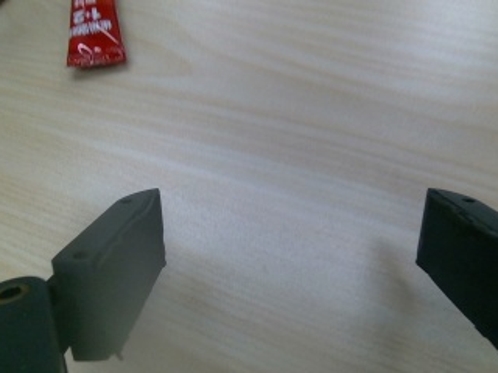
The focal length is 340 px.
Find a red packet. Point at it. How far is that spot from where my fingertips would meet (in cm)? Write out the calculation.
Where the fingertips would meet: at (287, 205), depth ≈ 11.2 cm
Red packet: at (95, 36), depth ≈ 15.6 cm
Forward = object depth - fingertip depth = 15.6 - 11.2 = 4.4 cm
Right of the fingertips ≈ -8.6 cm
Down from the fingertips ≈ -7.6 cm
Total distance = sqrt(forward^2 + right^2 + down^2) = sqrt(4.4^2 + (-8.6)^2 + (-7.6)^2) = 12.3 cm
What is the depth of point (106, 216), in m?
0.078
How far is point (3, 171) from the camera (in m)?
0.137
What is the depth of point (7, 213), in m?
0.129
